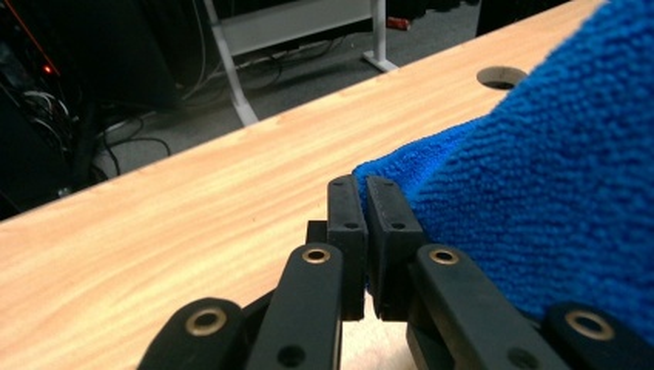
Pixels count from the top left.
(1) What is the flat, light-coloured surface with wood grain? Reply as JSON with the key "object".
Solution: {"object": "table"}
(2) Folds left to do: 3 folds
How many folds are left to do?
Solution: 3 folds
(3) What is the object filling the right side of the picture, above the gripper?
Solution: It is a fuzzy cloth, like a towel.
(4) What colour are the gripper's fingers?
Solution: The gripper's fingers are black.
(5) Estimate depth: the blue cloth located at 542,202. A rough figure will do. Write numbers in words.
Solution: Ninety-one millimetres.
